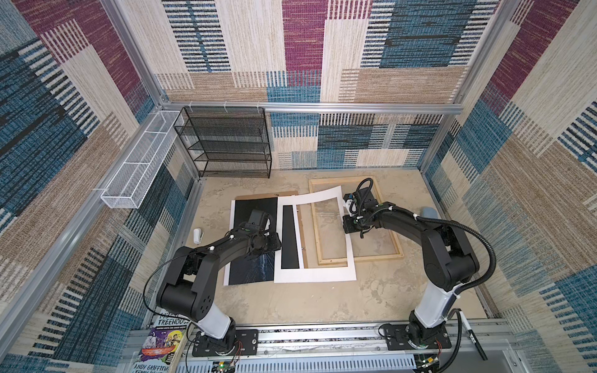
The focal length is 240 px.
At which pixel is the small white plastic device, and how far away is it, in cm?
(198, 234), 96.4 cm
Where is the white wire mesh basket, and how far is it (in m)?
(127, 188), 0.714 m
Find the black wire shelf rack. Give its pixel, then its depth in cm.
(222, 142), 112.9 cm
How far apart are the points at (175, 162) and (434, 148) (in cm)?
123.3
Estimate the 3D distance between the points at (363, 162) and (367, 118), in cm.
26.1
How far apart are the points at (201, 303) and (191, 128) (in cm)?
79.2
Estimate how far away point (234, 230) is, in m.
0.683
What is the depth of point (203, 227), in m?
1.028
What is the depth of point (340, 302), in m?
0.827
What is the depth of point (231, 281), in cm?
86.5
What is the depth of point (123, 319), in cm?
74.7
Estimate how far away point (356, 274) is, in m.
0.872
